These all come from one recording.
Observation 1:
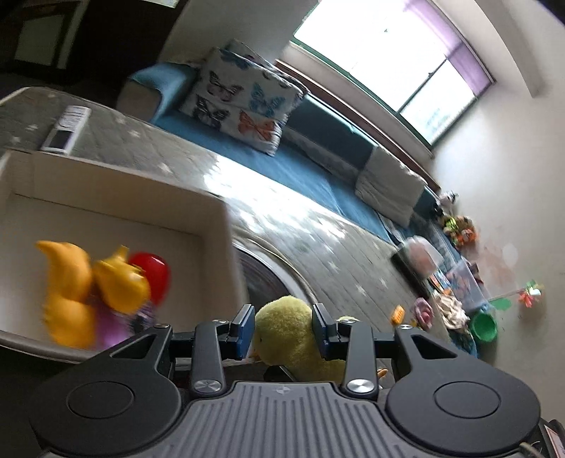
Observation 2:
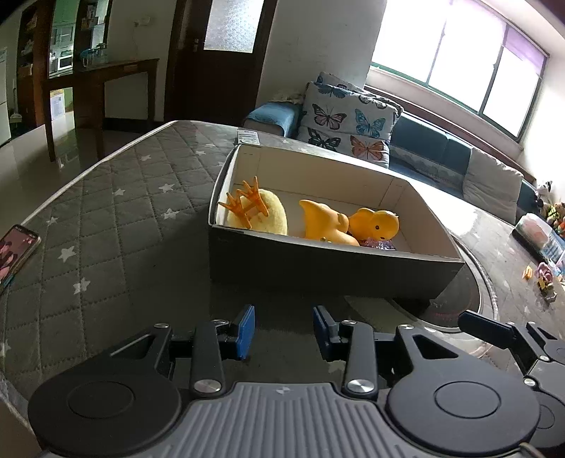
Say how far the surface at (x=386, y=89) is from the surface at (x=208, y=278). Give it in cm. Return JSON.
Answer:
{"estimate_cm": 234}
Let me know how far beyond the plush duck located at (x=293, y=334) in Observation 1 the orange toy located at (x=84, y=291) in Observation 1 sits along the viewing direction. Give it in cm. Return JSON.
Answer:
{"estimate_cm": 3}
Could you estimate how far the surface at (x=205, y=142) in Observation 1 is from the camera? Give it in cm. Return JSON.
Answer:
{"estimate_cm": 112}
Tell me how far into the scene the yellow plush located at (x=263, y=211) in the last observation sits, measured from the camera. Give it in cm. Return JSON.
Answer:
{"estimate_cm": 21}
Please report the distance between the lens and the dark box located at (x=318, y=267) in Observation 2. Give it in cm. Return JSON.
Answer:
{"estimate_cm": 23}
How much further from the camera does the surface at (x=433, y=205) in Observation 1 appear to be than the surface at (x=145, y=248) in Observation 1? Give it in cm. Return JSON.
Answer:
{"estimate_cm": 185}
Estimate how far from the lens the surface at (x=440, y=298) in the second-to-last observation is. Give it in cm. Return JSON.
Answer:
{"estimate_cm": 143}
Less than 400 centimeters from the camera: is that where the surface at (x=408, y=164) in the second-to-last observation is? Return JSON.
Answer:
{"estimate": true}
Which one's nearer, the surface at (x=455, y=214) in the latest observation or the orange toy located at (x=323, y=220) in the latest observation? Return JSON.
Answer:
{"estimate": "orange toy located at (x=323, y=220) in the latest observation"}
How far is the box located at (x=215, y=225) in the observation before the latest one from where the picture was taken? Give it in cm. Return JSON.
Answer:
{"estimate_cm": 29}
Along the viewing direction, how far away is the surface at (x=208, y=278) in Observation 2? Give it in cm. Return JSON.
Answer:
{"estimate_cm": 25}
